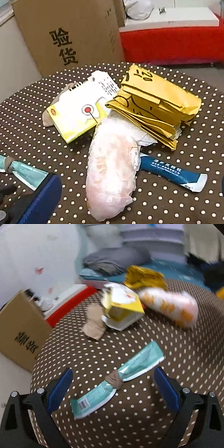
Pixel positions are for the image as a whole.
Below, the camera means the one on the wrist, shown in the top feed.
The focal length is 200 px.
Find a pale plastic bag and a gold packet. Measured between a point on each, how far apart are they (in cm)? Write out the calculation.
Pale plastic bag: pixel (112, 172), depth ≈ 16.5 cm
Gold packet: pixel (157, 111), depth ≈ 20.8 cm
Gap across the image ≈ 6.8 cm
Depth gap = 20.8 − 16.5 = 4.3 cm
Distance = √(gap across the image² + depth gap²) = √(6.8² + 4.3²) = 8.0 cm
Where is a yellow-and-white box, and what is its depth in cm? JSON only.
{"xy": [79, 114], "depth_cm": 22.9}
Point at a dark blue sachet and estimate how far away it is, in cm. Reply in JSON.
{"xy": [169, 171], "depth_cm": 19.6}
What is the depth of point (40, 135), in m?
0.27
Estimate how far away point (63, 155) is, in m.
0.24
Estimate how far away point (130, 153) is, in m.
0.19
